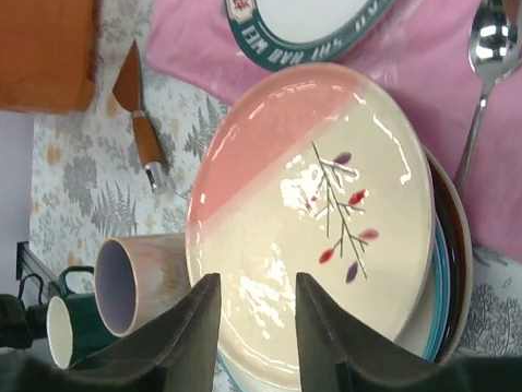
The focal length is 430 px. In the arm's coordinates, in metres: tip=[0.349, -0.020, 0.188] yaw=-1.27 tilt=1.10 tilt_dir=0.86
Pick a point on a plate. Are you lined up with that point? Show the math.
Plate: pixel (296, 13)
Spot straight below the gripper: (404, 263)
Gap right in the image: about -0.125 m
Gap up in the image: about 0.191 m
Image right, in the arm's axes = (cos(yaw), sin(yaw)) = (cos(-1.27), sin(-1.27)) = (0.296, -0.955)
Image up, in the arm's axes = (-sin(yaw), cos(yaw)) = (0.955, 0.296)
Move = gap right * image right + gap up * image up = -0.125 * (0.296, -0.955) + 0.191 * (0.955, 0.296) = (0.145, 0.176) m
New position = tip + move = (0.349, -0.020) + (0.145, 0.176) = (0.494, 0.156) m
Length of the move = sqrt(0.145^2 + 0.176^2) = 0.228 m
Lined up (within 0.02 m)? 0.228 >= 0.02, so no
